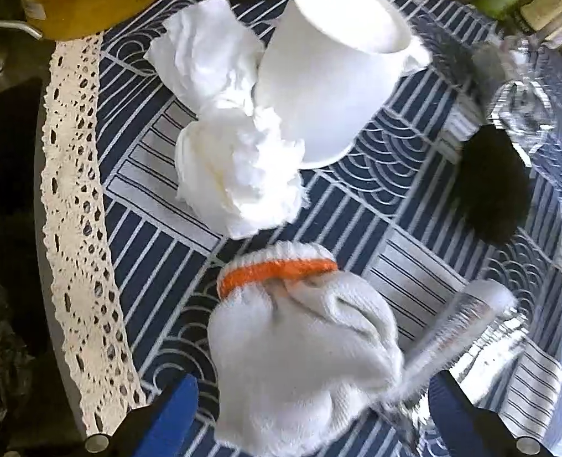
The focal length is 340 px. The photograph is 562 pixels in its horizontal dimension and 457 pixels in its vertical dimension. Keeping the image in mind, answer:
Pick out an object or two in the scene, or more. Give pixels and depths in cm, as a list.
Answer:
- white glove (303, 354): 12.5 cm
- white cup (336, 77): 12.4 cm

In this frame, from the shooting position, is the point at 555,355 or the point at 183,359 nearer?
the point at 183,359

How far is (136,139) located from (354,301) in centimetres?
14.4

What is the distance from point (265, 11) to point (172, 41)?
0.333 feet

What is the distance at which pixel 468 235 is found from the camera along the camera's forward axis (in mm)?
209

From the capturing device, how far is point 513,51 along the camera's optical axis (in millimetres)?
204

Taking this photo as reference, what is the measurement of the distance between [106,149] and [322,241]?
5.21 inches

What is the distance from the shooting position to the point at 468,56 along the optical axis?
0.848ft

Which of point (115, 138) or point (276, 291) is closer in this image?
point (276, 291)

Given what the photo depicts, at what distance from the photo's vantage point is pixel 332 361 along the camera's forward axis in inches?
4.78

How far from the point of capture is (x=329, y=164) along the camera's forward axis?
196mm

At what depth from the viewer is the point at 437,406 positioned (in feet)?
0.283

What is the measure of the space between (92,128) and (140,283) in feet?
0.311

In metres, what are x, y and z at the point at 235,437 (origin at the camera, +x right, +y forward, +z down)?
(-0.021, 0.125, 0.088)

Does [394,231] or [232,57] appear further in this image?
[394,231]

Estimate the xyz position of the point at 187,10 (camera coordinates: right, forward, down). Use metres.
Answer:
(-0.048, 0.141, -0.110)

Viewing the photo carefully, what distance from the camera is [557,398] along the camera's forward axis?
0.651 ft

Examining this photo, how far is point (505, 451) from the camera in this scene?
54mm
